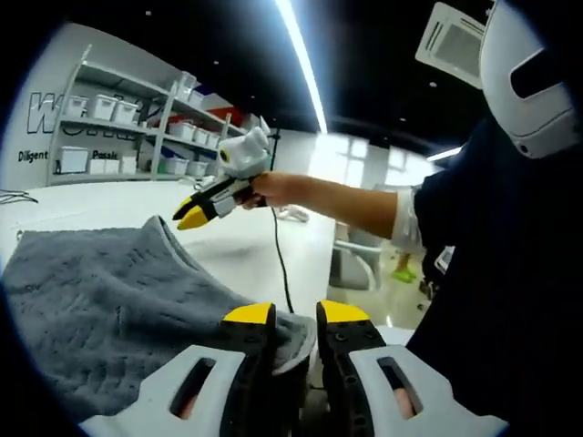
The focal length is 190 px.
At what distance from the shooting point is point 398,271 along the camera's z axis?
2.323 meters

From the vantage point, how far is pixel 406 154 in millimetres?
4652

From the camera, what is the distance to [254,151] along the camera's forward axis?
29.7 cm

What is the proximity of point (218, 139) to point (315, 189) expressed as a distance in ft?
11.868

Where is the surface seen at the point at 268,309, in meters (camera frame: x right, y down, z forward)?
(-0.014, 0.049, 0.093)

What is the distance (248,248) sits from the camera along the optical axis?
0.362 meters

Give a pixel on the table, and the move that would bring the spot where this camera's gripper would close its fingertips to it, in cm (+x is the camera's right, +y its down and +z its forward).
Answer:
[237, 241], offset (-11.7, -0.2, 25.9)

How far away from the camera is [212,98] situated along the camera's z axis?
10.988 feet

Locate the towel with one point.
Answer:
(100, 300)

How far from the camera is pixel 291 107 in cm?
425.6

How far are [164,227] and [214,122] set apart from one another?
11.966 feet

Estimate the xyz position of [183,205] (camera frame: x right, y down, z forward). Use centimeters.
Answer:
(-19.4, -2.2, 29.5)

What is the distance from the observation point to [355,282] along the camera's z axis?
2.865ft

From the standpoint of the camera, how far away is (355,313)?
3.53 inches

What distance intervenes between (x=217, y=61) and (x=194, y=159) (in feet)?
6.586

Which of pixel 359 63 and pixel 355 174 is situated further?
pixel 355 174

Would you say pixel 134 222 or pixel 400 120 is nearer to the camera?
pixel 134 222

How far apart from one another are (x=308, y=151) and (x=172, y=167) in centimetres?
368.7

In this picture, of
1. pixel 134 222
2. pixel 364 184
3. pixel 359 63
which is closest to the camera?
pixel 134 222
